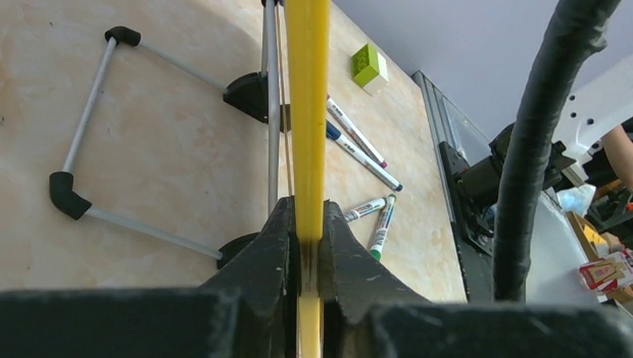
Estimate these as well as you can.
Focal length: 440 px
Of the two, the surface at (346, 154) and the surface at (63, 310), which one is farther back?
surface at (346, 154)
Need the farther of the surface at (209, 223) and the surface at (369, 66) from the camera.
surface at (369, 66)
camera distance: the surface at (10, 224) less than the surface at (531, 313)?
nope
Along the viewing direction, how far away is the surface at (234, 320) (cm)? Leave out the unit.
4.0
